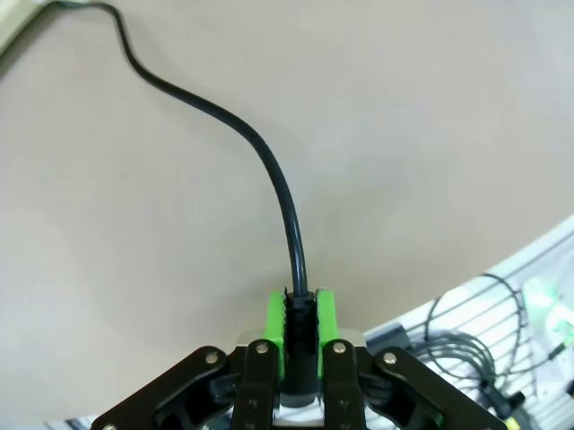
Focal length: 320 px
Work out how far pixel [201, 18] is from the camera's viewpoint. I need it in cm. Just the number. 21.7
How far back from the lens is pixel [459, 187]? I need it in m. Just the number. 0.216
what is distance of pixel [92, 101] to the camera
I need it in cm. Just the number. 23.4
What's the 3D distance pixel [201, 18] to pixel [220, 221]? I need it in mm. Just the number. 164
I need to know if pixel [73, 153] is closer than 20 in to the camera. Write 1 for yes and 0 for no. 1
